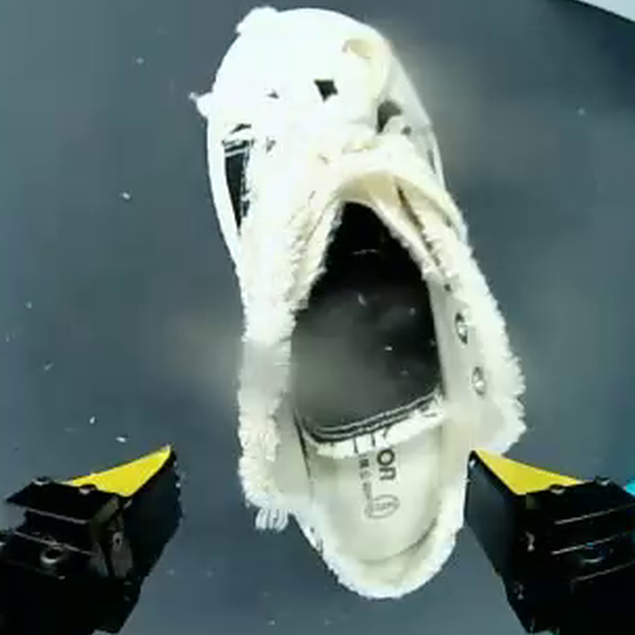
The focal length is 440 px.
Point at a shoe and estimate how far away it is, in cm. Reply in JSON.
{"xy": [378, 361], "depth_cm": 14.3}
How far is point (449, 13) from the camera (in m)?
0.20
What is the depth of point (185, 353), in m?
0.20
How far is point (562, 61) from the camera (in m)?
0.22
